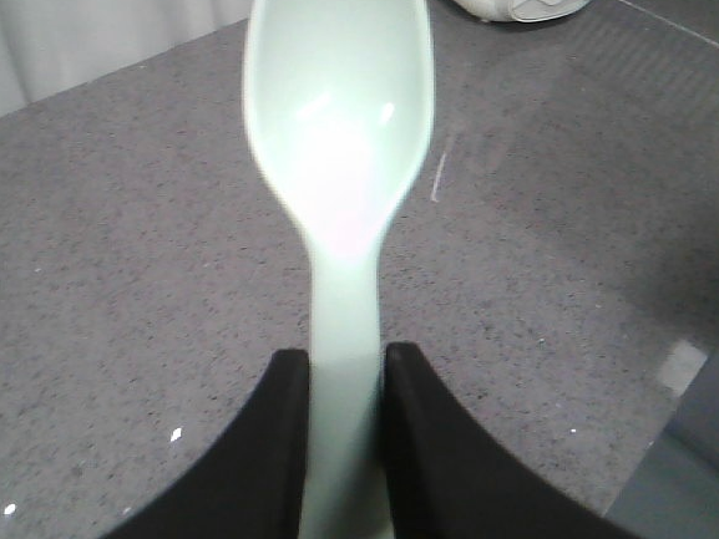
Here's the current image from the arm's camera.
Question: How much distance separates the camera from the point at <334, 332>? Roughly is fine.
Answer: 112 mm

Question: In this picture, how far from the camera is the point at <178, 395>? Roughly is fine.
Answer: 452 mm

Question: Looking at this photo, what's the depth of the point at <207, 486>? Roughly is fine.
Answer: 74 mm

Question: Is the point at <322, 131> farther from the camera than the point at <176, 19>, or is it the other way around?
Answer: the point at <176, 19>

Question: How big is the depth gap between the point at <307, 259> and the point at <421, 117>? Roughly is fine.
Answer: 392 mm

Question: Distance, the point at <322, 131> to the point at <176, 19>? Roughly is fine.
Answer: 638 mm

